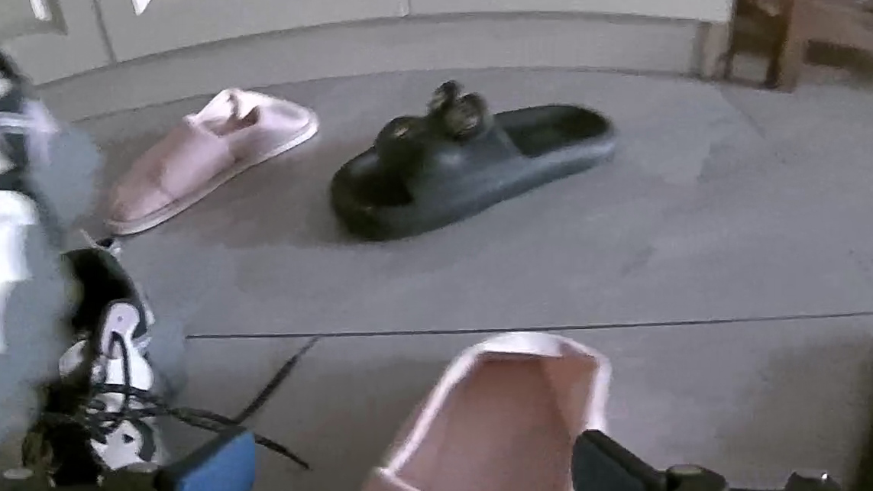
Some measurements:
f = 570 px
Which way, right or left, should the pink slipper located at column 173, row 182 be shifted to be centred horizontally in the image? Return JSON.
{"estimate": "right"}
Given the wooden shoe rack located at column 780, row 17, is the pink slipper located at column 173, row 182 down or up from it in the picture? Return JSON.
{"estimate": "down"}
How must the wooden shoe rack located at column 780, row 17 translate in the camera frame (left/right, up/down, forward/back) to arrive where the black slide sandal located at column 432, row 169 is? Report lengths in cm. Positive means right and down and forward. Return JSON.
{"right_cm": -44.8, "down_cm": 26.6, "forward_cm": -15.0}
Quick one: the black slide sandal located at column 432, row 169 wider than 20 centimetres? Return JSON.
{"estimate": false}
